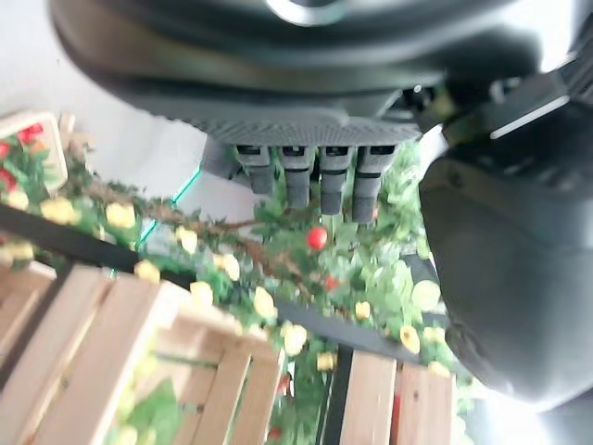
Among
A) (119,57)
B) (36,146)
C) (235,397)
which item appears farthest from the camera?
(36,146)

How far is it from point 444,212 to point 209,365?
604 mm

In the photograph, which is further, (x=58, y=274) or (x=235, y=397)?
(x=235, y=397)

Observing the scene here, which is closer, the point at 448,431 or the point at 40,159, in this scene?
the point at 448,431

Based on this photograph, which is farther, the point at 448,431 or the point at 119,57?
the point at 448,431

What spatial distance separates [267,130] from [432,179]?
0.043 meters

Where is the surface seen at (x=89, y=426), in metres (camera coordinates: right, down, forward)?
(-0.169, 0.148, 0.212)

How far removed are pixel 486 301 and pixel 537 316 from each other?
1.1 centimetres

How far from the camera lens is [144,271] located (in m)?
0.302

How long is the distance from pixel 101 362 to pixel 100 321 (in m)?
0.038

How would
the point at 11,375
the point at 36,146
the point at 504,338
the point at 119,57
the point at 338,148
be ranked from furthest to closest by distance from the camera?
the point at 36,146
the point at 11,375
the point at 338,148
the point at 504,338
the point at 119,57

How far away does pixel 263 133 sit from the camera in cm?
7.3

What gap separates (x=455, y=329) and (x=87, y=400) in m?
0.279

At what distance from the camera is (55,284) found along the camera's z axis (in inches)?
11.41

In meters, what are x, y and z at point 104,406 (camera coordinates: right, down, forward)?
(-0.161, 0.135, 0.219)

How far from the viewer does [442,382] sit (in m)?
0.351

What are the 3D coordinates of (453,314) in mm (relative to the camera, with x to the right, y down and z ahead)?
(45, 25, 88)

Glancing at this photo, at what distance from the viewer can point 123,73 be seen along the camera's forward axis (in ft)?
0.159

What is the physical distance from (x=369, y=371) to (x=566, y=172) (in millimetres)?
375

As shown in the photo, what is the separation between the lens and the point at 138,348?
0.241 meters

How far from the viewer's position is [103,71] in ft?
0.158

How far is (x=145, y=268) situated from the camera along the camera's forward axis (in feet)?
0.999

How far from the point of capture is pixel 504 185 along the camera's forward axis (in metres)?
0.054
